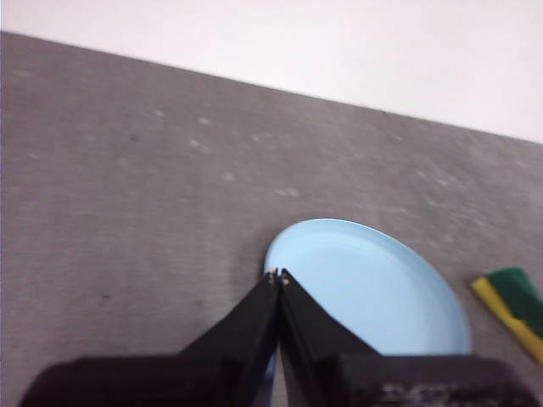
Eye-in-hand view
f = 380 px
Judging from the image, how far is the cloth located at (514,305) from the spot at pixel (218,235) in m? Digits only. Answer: 0.331
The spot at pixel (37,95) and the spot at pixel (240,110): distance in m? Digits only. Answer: 0.287
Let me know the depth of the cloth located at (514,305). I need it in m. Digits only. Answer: 0.424
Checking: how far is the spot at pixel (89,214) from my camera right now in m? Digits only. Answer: 0.364
